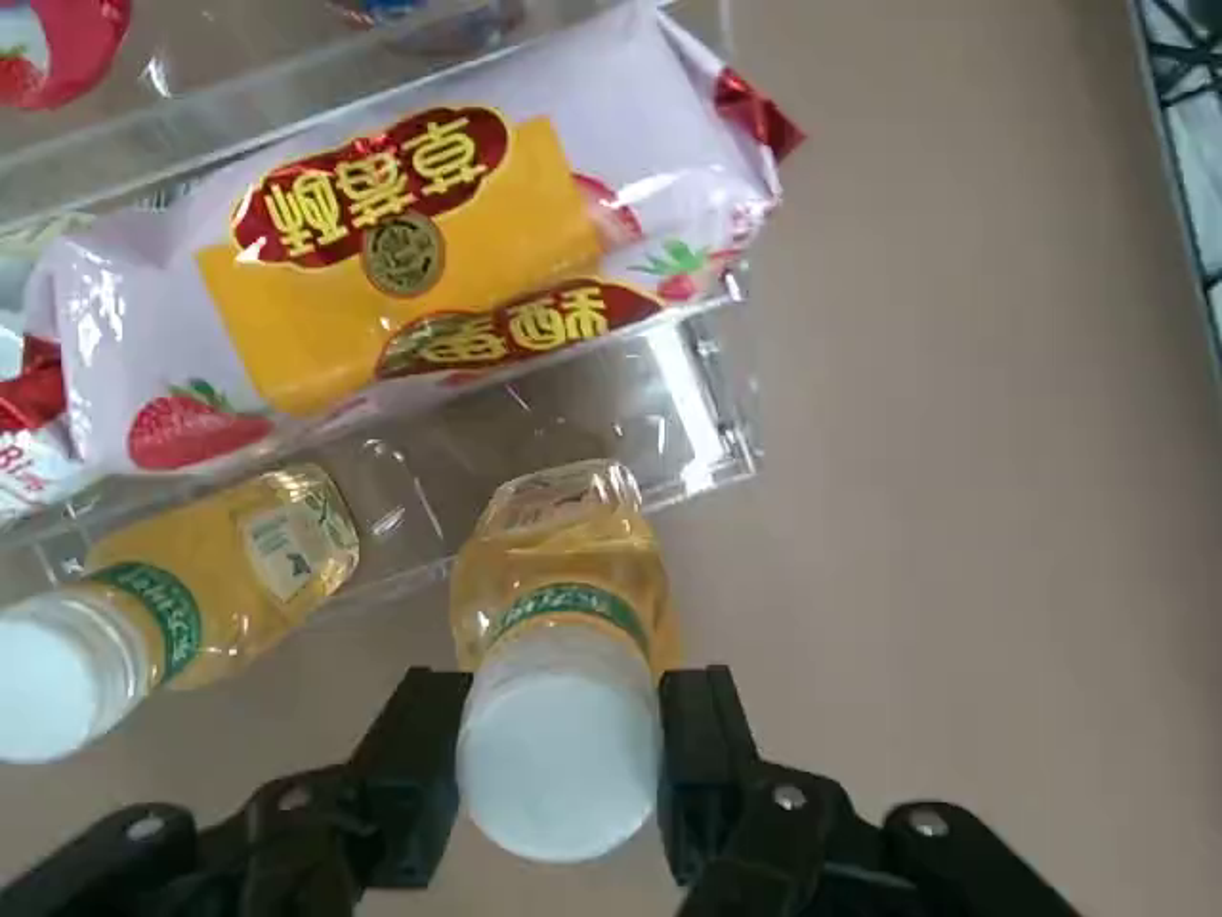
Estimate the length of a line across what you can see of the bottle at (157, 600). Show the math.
True span ≈ 5.5 cm
Opposite edges: (123, 530), (198, 684)
Apparent span = √((198 − 123)² + (684 − 530)²) = 171 px
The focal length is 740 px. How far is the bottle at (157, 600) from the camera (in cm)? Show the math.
Distance = focal length × true span / apparent span = 740 × 5.5 / 171 = 23.8 cm
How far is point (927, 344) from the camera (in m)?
0.34
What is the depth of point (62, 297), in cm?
15.8
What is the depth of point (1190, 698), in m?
0.37
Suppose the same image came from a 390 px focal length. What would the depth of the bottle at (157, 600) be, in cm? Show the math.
Distance = focal length × true span / apparent span = 390 × 5.5 / 171 = 12.5 cm
